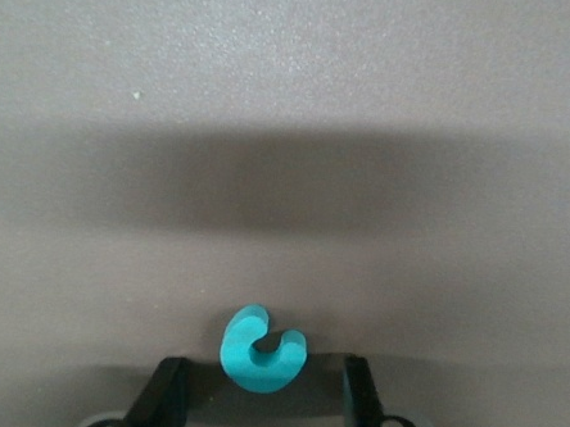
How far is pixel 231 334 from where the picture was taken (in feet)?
0.48

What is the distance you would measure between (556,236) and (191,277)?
111 mm

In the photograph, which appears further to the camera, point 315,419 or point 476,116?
point 315,419

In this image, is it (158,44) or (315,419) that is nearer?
(158,44)

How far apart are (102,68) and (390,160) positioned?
0.279ft

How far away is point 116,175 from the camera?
0.14 m

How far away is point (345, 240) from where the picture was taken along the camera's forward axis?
148mm

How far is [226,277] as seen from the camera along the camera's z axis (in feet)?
0.49

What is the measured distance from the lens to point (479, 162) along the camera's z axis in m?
0.14

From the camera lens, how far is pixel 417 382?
0.16 m

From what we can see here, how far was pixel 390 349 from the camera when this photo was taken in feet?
0.51

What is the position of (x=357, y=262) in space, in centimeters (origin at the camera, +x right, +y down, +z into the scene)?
(2.2, 1.5, 15.0)

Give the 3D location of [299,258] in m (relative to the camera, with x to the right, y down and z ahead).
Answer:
(0.004, 0.013, 0.149)

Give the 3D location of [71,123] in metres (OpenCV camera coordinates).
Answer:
(-0.060, -0.025, 0.139)

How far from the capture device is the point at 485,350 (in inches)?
6.17

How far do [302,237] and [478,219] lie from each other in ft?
0.17

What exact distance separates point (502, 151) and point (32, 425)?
16.7 cm

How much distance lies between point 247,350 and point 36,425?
7.3 cm

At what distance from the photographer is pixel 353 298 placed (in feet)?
0.50

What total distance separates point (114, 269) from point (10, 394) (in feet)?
0.17
